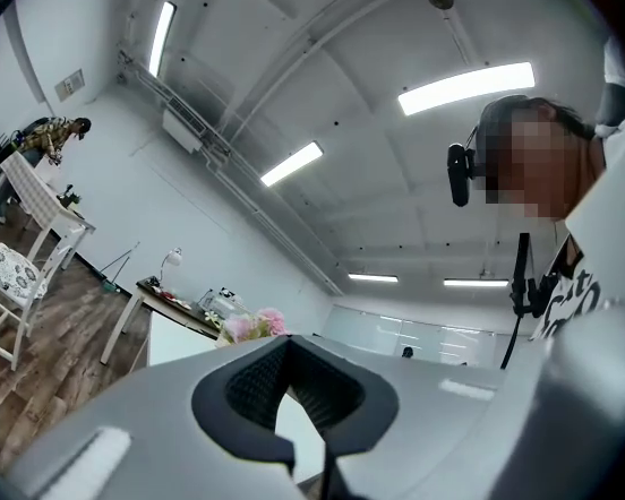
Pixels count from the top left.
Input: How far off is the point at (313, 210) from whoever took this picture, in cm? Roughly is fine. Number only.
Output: 434
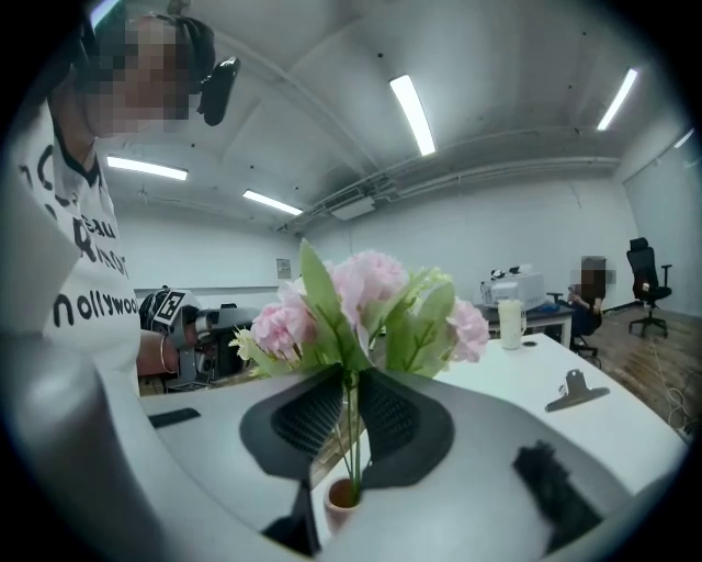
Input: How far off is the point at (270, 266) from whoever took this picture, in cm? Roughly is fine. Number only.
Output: 420
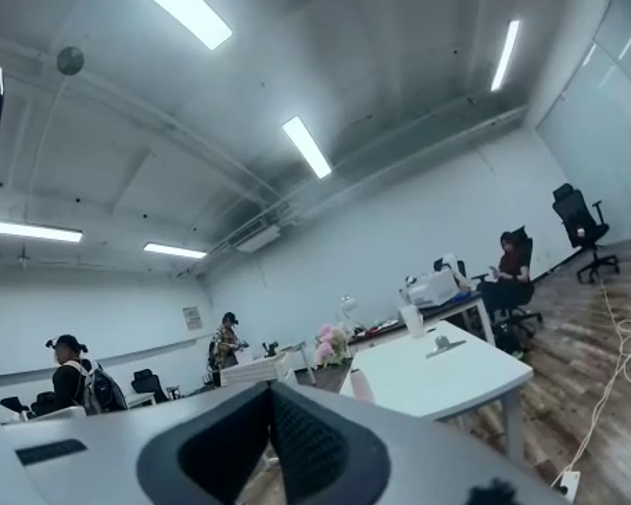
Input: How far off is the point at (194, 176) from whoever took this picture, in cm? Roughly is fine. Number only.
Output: 271
